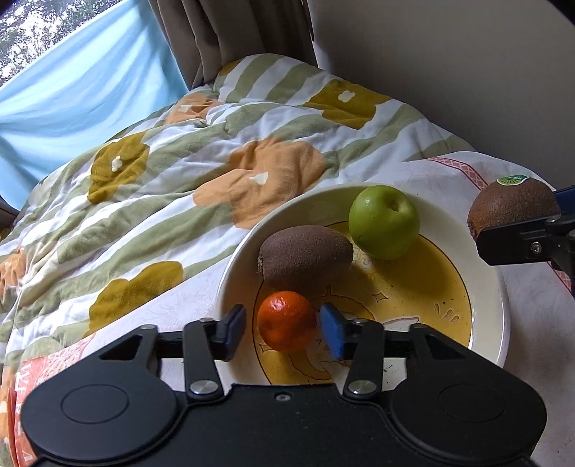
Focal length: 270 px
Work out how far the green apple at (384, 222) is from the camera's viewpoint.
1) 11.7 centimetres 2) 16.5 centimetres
2
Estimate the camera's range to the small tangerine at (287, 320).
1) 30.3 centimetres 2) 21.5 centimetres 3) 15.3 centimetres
3
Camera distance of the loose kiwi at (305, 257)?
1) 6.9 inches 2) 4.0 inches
1
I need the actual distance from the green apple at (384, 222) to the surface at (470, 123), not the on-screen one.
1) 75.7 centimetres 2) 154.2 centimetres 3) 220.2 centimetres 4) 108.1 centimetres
1
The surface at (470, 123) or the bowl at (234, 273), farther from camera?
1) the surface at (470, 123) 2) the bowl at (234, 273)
1
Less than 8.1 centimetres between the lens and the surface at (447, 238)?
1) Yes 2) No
2
